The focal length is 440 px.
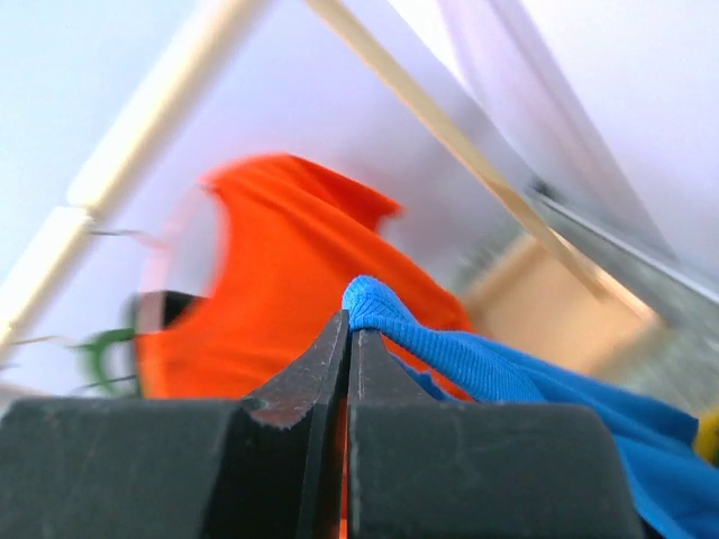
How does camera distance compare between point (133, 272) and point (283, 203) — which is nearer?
point (283, 203)

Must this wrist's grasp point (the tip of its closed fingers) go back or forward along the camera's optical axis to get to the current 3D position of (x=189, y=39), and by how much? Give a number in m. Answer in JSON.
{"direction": "forward", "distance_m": 0.171}

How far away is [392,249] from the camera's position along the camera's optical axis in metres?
0.612

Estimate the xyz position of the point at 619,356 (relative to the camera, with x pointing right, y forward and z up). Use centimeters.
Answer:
(29.8, 51.9, -10.5)

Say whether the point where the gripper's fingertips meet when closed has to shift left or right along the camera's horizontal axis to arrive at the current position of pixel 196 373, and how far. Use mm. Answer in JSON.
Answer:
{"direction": "left", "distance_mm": 144}

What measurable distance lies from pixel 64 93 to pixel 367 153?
39.3cm

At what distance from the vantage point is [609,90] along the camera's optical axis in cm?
35.7

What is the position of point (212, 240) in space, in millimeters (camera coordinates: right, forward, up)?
(-225, 637, 39)

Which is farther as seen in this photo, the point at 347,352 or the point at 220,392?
the point at 220,392

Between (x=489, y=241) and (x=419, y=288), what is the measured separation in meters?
0.233

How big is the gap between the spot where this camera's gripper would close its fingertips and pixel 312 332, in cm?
34.9

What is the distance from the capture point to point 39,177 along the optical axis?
0.533m

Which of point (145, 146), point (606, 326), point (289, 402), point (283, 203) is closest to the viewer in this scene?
point (289, 402)

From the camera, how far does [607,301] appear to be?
590 mm

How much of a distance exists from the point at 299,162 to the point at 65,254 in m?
0.293

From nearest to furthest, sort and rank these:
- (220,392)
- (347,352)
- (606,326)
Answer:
(347,352)
(220,392)
(606,326)

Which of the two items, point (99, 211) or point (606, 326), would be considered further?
point (606, 326)

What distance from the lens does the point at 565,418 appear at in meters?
0.033

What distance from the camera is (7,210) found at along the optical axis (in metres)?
0.544

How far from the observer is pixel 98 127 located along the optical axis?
1.715 ft

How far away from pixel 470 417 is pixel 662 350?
0.606m

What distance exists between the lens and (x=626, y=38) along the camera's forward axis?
28.6 cm

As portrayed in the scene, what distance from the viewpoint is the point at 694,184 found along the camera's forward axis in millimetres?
380

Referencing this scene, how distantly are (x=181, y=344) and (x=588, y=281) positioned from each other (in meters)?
0.493

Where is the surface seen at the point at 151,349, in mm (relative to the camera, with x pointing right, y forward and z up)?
(-181, 365, -68)

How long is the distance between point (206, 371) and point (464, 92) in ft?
1.779

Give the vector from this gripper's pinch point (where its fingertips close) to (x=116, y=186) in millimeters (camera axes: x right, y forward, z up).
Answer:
(-205, 216, 86)
